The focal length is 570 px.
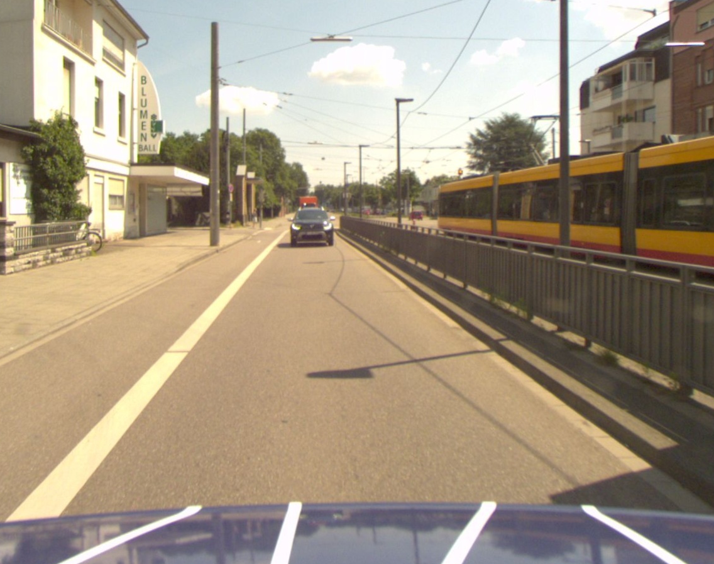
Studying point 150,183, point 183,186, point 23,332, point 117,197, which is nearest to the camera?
point 23,332

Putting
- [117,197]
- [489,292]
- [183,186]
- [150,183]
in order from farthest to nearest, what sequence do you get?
[183,186] → [150,183] → [117,197] → [489,292]

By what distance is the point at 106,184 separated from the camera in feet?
73.6

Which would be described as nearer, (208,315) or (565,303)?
(565,303)

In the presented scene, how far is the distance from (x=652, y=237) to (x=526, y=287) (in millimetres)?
9786

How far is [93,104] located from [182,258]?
818cm

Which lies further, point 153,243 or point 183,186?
point 183,186

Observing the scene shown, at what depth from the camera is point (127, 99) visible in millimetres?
24721

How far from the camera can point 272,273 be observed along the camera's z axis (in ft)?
47.9

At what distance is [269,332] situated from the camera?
25.6 feet

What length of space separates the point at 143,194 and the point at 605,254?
2169 cm

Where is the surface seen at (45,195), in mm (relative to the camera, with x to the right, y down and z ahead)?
(-9515, -2580, 16246)

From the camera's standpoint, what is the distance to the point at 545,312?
6792 mm

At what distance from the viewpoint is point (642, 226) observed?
51.5ft

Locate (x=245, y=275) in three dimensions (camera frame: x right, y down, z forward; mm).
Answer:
(-2867, -173, 14182)

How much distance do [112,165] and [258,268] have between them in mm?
11202

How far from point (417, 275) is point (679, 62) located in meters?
33.4

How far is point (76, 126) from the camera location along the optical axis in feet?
61.0

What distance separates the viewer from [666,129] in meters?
39.2

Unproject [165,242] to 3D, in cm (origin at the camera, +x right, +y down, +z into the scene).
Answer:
(-888, -181, 2532)

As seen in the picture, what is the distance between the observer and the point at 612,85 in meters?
44.3

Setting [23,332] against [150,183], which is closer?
[23,332]

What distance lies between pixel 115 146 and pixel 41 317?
679 inches
